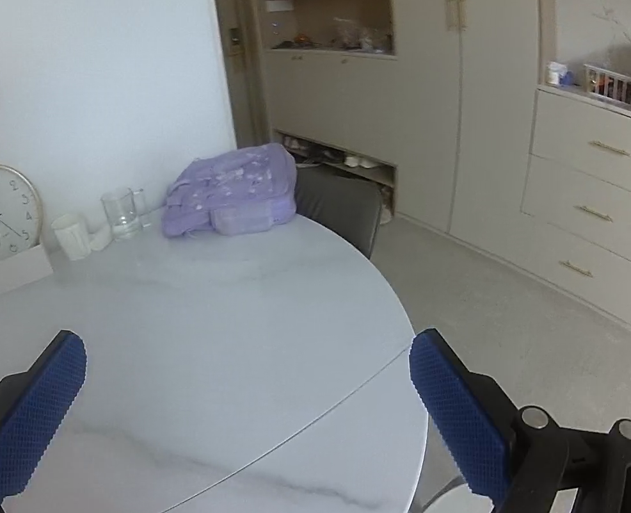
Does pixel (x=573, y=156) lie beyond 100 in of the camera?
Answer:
No.
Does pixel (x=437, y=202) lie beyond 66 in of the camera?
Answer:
Yes.
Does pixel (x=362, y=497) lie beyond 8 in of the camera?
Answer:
Yes.
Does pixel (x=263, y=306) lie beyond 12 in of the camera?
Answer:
Yes.
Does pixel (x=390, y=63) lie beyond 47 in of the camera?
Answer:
Yes.
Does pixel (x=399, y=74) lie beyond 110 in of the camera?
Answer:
No.
